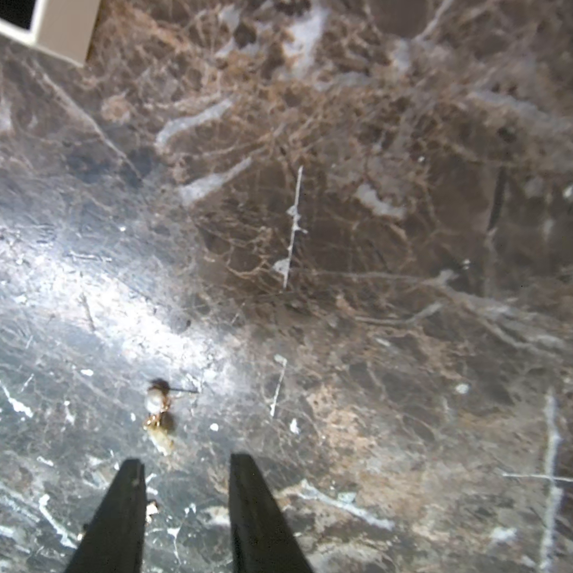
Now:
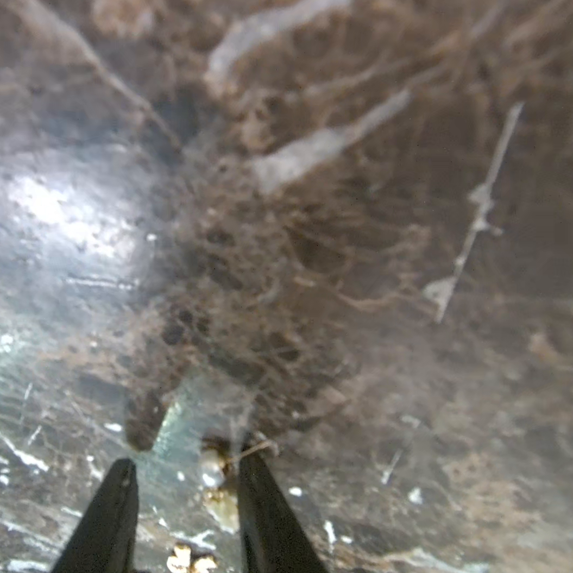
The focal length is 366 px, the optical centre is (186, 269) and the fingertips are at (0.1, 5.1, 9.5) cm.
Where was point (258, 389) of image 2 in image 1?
[186, 336]
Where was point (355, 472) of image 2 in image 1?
[252, 406]
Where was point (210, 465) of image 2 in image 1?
[154, 405]
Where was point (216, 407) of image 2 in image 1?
[159, 352]
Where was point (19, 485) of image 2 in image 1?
[6, 434]
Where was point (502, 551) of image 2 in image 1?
[359, 477]
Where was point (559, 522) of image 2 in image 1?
[387, 446]
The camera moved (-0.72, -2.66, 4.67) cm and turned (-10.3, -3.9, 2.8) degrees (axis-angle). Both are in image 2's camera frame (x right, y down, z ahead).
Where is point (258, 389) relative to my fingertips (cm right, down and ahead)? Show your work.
Same point in image 1: (186, 336)
Lens distortion: small
Corrected for the turn = (186, 336) rotated by (10.3, 3.9, -2.8) degrees = (212, 269)
Disparity in y = 269 - 389 = -120 px
Pixels from centre = 269 - 269 = 0 px
Depth = (focal length · move down - pixels from centre · move ahead) / disparity = (366 · (-2.66) - 0 · 4.67) / (-120) = (-973.56 - 0) / (-120) = -973.56 / (-120) = 8.1 cm
Right of the camera ≈ 1.6 cm
Down from the camera ≈ 2.5 cm
Offset = (right, down, depth) - fingertips = (1.6, 2.5, 8.1) - (0.1, 5.1, 9.5) = (1.5, -2.6, -1.4) cm
Between the fingers? no
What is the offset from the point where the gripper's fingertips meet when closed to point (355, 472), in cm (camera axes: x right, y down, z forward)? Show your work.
Same point in image 1: (252, 406)
Lens distortion: small
Corrected for the turn = (252, 406) rotated by (10.3, 3.9, -2.8) degrees = (279, 333)
Disparity in y = 333 - 472 = -139 px
Pixels from centre = 333 - 269 = 64 px
Depth = (focal length · move down - pixels from centre · move ahead) / disparity = (366 · (-2.66) - 64 · 4.67) / (-139) = (-973.56 - 298.88) / (-139) = -1272.44 / (-139) = 9.2 cm
Right of the camera ≈ 4.2 cm
Down from the camera ≈ 4.7 cm
Offset = (right, down, depth) - fingertips = (4.2, 4.7, 9.2) - (0.1, 5.1, 9.5) = (4.1, -0.4, -0.3) cm
Between the fingers? maybe
